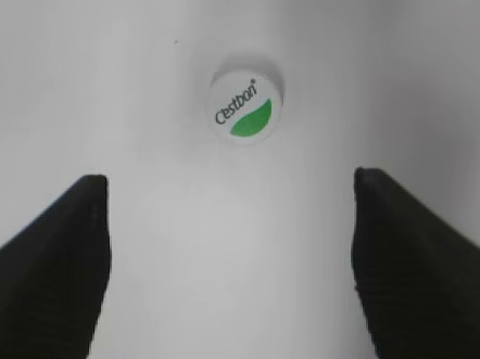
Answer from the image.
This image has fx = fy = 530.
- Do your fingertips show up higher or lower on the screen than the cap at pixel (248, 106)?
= lower
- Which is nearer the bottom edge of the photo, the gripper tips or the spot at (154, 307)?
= the spot at (154, 307)
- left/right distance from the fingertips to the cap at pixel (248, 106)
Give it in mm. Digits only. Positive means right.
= 8
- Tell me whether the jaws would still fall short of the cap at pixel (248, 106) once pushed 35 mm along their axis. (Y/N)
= Y
